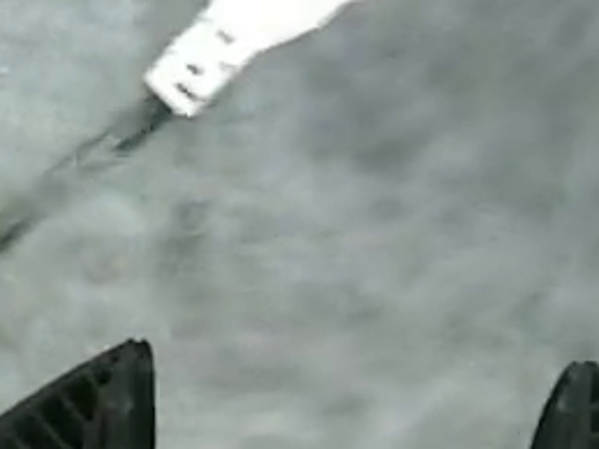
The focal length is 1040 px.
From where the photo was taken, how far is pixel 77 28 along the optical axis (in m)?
0.182

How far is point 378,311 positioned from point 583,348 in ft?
0.127

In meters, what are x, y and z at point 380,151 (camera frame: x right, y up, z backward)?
(0.015, 0.013, -0.189)

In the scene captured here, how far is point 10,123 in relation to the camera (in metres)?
0.184

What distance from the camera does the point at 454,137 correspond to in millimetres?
189

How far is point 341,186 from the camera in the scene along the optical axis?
18.9 centimetres

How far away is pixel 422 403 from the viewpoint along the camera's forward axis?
0.642ft

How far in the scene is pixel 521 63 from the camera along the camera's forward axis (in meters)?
0.188

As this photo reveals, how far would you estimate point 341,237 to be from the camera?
19.1cm

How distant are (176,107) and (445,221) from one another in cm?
5.3

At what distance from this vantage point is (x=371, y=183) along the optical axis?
0.189 meters

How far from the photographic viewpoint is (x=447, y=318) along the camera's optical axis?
7.63 inches

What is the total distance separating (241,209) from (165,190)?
0.047 ft

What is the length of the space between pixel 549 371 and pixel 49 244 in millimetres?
95

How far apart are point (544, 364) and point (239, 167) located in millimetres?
67

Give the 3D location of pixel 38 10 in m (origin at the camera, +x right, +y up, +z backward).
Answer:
(-0.046, 0.038, -0.182)

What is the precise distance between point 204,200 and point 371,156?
1.23 inches

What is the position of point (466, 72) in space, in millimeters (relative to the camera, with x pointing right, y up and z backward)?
(30, 27, -188)
